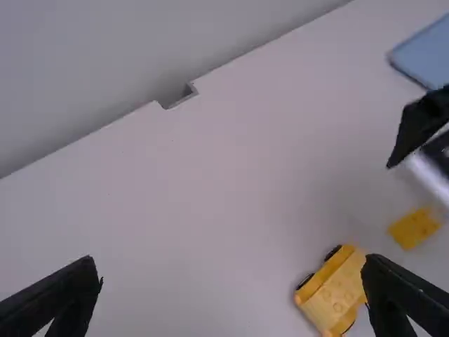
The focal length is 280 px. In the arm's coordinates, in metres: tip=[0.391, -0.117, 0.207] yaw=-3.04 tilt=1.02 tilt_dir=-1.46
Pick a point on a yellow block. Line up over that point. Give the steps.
Yellow block: at (417, 226)
Where the gripper would land: (237, 320)
Gap right in the image ≈ 0.233 m
Gap up in the image ≈ 0.104 m
Image right, in the arm's axes = (cos(yaw), sin(yaw)) = (cos(-3.04), sin(-3.04)) = (-0.995, -0.101)
Image up, in the arm's axes = (-sin(yaw), cos(yaw)) = (0.101, -0.995)
Move = gap right × image right + gap up × image up = 0.233 × (-0.995, -0.101) + 0.104 × (0.101, -0.995) = (-0.221, -0.127) m
Target = tip + move = (0.391, -0.117) + (-0.221, -0.127) = (0.170, -0.244) m
Distance to move = √((-0.221)² + (-0.127)²) = 0.255 m
Lined up to begin with (within 0.02 m)? 0.255 ≥ 0.02, so no
